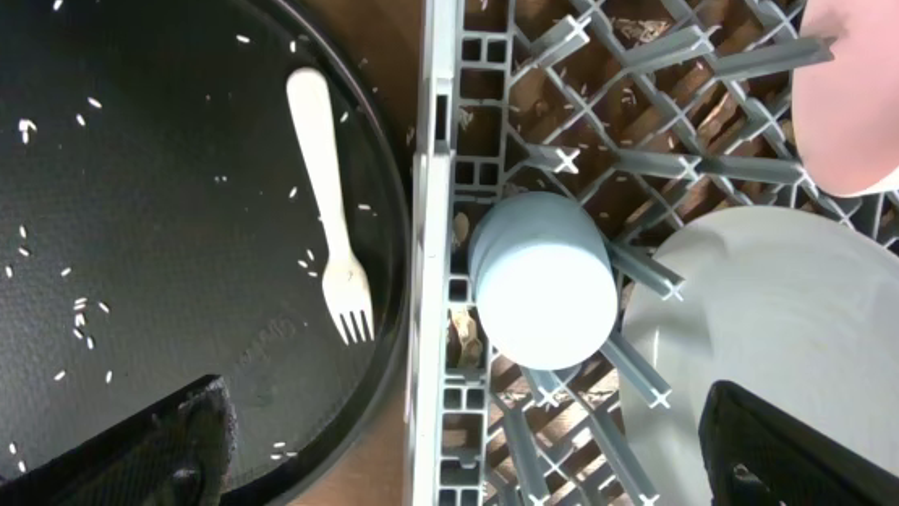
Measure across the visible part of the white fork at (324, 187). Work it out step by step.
Physical size ≈ 16.1 cm
Edges: (301, 68), (356, 342)
Apparent size = sqrt((356 - 301)^2 + (342 - 68)^2) = 279 px
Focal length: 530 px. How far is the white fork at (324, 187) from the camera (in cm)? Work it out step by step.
Distance from the camera = focal length * physical size / apparent size = 530 * 16.1 / 279 = 30.6 cm
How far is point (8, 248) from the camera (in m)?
0.298
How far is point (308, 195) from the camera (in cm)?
30.2
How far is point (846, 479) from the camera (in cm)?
6.1
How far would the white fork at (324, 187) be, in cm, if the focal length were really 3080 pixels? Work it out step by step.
Distance from the camera = focal length * physical size / apparent size = 3080 * 16.1 / 279 = 177.7 cm
